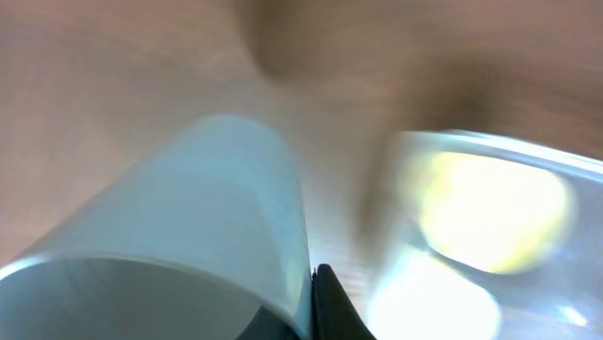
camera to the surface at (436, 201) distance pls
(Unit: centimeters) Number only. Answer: 31.7
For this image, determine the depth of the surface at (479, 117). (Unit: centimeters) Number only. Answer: 30.3
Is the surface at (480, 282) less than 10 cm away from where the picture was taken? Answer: no
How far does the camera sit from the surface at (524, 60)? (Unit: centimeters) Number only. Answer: 29.6
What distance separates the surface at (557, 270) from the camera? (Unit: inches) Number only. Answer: 13.9
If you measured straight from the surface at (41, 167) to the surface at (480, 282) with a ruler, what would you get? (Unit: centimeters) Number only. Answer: 45.5
